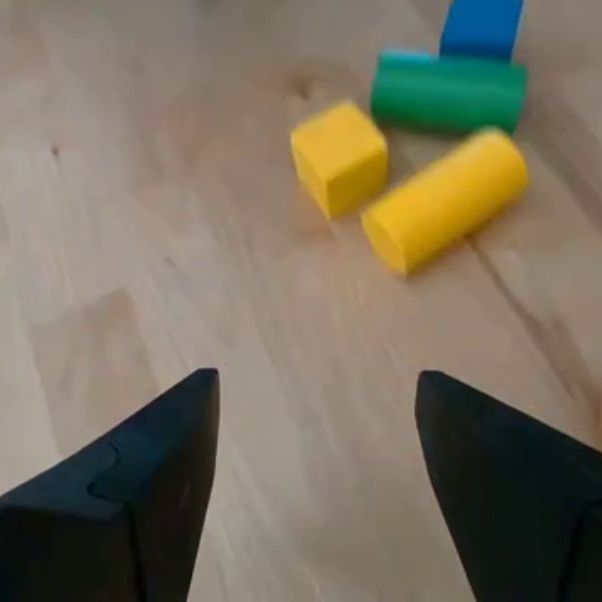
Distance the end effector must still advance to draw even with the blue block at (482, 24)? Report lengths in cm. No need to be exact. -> 16
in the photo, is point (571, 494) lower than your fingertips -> yes
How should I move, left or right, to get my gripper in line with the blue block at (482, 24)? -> right
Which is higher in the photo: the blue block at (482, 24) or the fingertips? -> the blue block at (482, 24)
